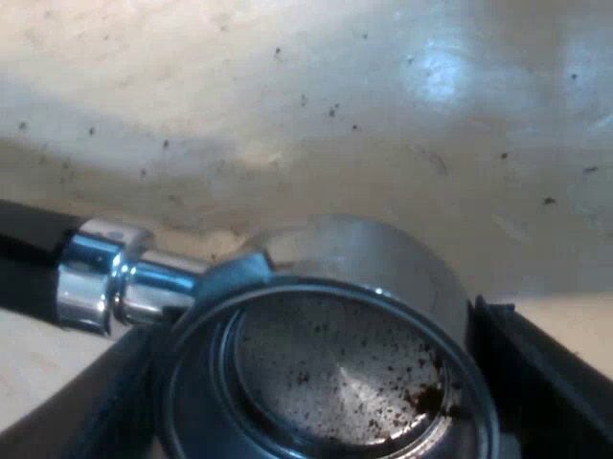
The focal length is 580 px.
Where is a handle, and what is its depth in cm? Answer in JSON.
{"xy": [34, 234], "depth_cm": 12.7}
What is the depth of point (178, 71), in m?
0.152
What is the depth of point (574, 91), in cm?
12.9
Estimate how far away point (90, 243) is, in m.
0.125
